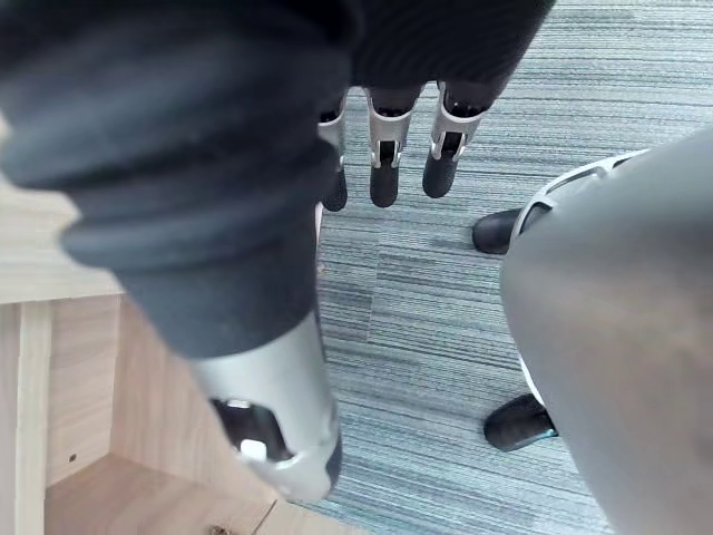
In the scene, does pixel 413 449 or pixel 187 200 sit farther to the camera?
pixel 413 449

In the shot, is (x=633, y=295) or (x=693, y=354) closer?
(x=693, y=354)

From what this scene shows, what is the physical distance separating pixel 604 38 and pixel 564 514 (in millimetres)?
737

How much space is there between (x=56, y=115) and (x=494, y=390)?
0.623 metres

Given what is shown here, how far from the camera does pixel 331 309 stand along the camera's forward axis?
62.1 cm

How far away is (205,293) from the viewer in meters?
0.045

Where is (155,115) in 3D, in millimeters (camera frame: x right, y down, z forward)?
(-20, -17, 36)

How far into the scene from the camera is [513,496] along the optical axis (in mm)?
557

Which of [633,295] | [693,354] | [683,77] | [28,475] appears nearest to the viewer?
[693,354]

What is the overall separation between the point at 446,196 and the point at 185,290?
1.860 feet

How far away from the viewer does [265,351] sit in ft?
0.177

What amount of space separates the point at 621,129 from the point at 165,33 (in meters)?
0.656

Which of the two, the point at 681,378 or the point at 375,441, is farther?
the point at 375,441

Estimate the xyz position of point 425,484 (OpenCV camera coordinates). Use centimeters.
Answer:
(14.0, 35.8, 59.2)

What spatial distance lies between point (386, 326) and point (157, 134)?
1.890 feet

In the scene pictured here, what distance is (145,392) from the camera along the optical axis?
0.628 m

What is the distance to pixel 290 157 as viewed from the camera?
4.6cm

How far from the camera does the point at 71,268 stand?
208mm

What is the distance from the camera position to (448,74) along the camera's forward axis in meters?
0.071

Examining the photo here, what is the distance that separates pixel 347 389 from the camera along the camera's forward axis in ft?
2.032

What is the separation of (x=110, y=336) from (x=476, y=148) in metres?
0.716

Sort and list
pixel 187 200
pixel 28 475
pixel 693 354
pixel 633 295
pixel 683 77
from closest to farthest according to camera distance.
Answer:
1. pixel 187 200
2. pixel 693 354
3. pixel 633 295
4. pixel 28 475
5. pixel 683 77

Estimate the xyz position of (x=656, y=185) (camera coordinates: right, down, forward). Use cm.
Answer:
(13.4, -4.0, 14.4)
